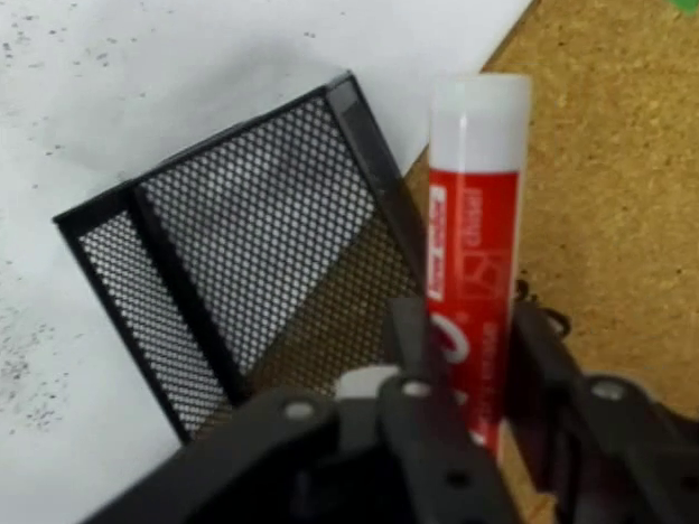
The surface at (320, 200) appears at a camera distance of 11.8 in.
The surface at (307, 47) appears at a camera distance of 11.2 in.
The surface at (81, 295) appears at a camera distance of 12.7 in.
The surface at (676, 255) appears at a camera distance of 11.5 in.
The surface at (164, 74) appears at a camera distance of 11.5 in.
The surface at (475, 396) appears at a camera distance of 6.3 in.
